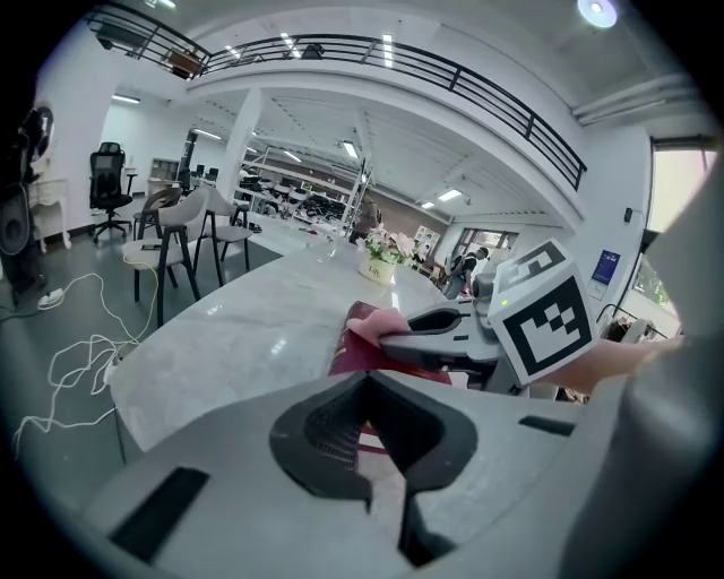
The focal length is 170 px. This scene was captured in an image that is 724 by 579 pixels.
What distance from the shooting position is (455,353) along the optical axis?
12.1cm

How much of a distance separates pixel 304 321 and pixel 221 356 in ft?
0.453

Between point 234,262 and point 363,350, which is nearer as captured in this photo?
point 363,350

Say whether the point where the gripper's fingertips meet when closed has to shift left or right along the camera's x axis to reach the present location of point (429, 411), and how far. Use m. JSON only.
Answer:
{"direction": "right", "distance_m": 0.019}

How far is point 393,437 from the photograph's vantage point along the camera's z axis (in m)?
0.078

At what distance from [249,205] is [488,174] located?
14.743 feet

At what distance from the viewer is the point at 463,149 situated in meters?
2.062

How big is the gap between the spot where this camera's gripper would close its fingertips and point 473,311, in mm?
114

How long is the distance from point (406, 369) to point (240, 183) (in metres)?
3.309

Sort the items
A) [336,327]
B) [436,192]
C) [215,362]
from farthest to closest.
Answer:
[436,192] > [336,327] > [215,362]

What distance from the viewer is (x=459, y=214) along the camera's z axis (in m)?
4.592

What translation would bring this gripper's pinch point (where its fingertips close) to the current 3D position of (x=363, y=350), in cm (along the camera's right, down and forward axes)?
(-0.7, 2.4, 9.3)

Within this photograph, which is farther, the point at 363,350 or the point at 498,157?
the point at 498,157

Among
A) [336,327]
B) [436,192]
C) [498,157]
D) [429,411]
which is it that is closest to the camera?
[429,411]

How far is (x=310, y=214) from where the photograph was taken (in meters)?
2.096

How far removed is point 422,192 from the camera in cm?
440.0

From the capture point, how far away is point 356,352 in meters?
0.198

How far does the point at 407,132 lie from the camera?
7.564 ft

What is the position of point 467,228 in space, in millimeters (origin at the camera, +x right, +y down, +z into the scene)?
(2977, -1663, 4267)

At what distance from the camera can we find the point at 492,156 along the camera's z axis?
1563 mm

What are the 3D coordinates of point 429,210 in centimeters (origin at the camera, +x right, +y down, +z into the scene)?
(191.0, -220.3, 448.5)

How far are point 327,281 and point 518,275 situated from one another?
1.348 feet

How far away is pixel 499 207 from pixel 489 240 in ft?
2.920

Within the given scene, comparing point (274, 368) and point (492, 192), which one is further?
point (492, 192)

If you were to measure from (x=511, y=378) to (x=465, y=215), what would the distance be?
575.7 centimetres

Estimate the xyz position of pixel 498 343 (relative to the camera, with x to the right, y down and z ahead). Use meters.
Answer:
(0.097, 0.040, 0.100)

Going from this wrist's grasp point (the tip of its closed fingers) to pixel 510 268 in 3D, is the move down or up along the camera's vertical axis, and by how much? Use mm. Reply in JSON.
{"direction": "up", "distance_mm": 70}
